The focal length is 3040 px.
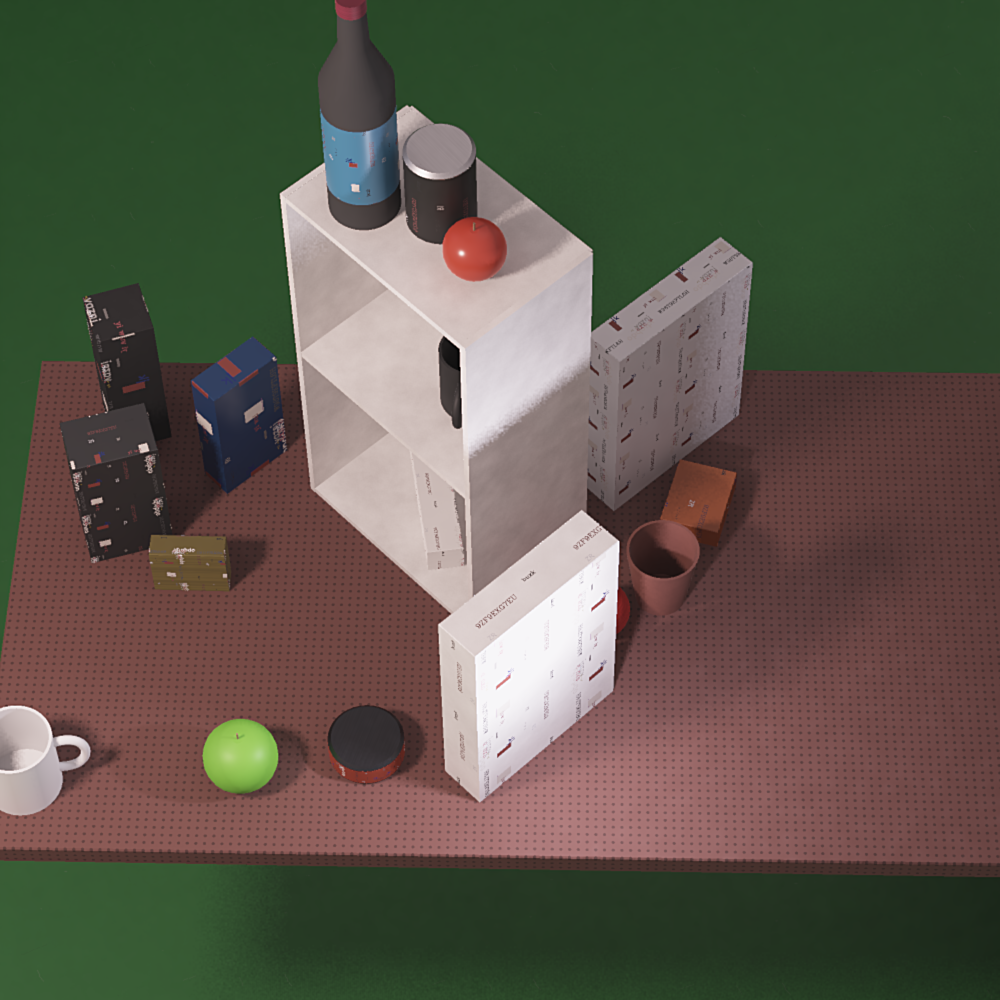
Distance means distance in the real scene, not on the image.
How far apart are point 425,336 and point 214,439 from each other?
0.989 ft

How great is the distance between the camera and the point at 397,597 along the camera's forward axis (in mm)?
3505

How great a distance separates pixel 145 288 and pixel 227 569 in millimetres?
1353

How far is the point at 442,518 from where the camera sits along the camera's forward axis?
3513 millimetres

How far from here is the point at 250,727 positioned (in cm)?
332.3

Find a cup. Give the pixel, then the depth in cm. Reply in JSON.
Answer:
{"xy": [662, 565], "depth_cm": 350.4}

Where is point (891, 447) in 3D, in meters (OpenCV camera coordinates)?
(0.467, -0.063, 3.621)

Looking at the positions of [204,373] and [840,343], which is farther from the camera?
[840,343]

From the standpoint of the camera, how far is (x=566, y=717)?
11.081ft

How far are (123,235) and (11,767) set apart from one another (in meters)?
1.610

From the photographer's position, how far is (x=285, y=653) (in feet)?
11.359

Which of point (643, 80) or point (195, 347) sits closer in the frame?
point (195, 347)

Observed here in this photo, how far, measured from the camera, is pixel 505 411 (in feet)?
10.458

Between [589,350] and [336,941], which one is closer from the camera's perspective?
[589,350]

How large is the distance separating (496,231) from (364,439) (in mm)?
595

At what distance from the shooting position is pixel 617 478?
3.521m

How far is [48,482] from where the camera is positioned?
360.3 cm

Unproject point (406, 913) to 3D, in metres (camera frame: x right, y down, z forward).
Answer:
(-0.127, 0.561, 4.123)
